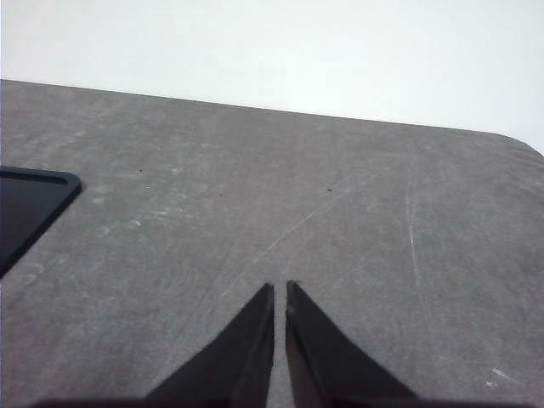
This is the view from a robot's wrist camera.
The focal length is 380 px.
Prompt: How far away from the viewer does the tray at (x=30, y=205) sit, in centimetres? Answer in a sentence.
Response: The z-distance from the camera to the tray at (x=30, y=205) is 36.4 cm.

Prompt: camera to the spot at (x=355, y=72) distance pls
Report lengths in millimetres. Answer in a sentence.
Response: The range from the camera to the spot at (x=355, y=72) is 668 mm.

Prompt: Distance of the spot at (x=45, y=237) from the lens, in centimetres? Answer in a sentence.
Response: The spot at (x=45, y=237) has a depth from the camera of 33.4 cm.

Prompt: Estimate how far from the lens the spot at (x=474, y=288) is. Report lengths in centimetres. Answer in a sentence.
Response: From where the picture was taken, the spot at (x=474, y=288) is about 33.8 cm away.

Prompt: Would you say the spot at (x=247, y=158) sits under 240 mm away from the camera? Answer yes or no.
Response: No

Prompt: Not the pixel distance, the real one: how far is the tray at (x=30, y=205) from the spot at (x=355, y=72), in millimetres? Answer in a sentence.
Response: In the real scene, the tray at (x=30, y=205) and the spot at (x=355, y=72) are separated by 529 mm, point to point.

